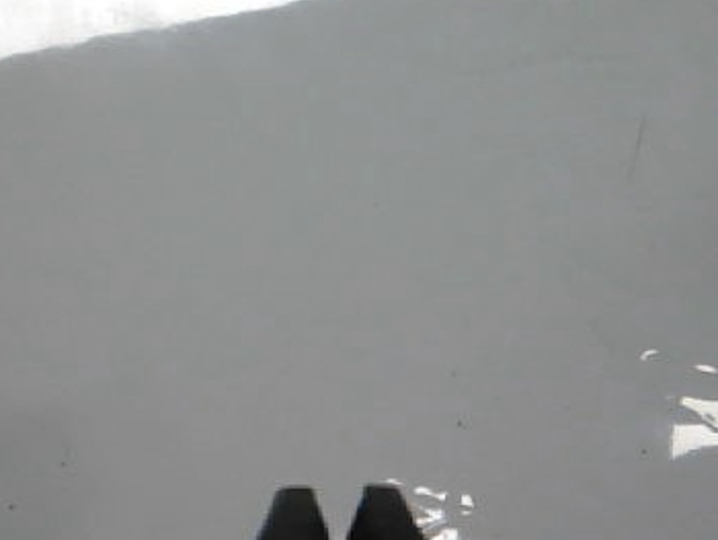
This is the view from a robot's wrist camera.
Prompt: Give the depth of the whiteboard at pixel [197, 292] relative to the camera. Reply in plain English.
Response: About 18.5 centimeters from the camera.

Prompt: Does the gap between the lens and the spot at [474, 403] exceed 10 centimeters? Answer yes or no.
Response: yes

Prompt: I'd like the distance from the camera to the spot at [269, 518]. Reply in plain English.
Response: About 10.3 centimeters from the camera.

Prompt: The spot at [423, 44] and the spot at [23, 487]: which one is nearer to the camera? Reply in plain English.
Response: The spot at [23, 487], it seems.

